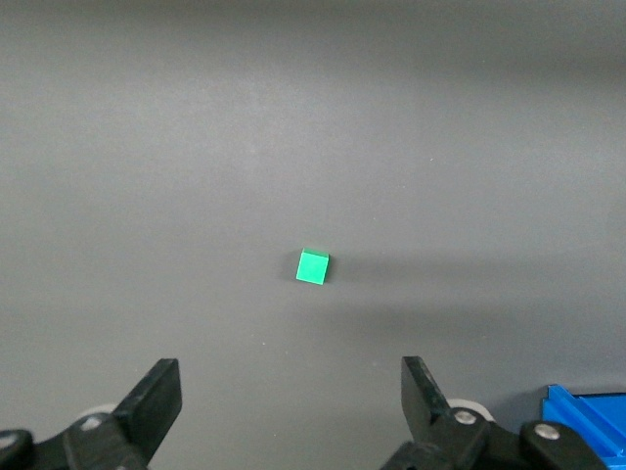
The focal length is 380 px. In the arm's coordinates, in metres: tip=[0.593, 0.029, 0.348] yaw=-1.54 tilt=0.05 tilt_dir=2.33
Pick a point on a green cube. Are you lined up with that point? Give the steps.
Green cube: pixel (313, 266)
Spot straight below the gripper: (318, 255)
Error right in the image ≈ -0.007 m
Error up in the image ≈ -0.016 m
Image right, in the arm's axes = (cos(yaw), sin(yaw)) = (cos(-1.54), sin(-1.54)) = (0.031, -1.000)
Image up, in the arm's axes = (-sin(yaw), cos(yaw)) = (1.000, 0.031)
Move = error right × image right + error up × image up = -0.007 × (0.031, -1.000) + (-0.016) × (1.000, 0.031) = (-0.016, 0.007) m
Target = tip + move = (0.593, 0.029) + (-0.016, 0.007) = (0.577, 0.036) m
Distance to move = √((-0.016)² + 0.007²) = 0.017 m
Lined up (within 0.02 m)? 0.017 < 0.02, so yes
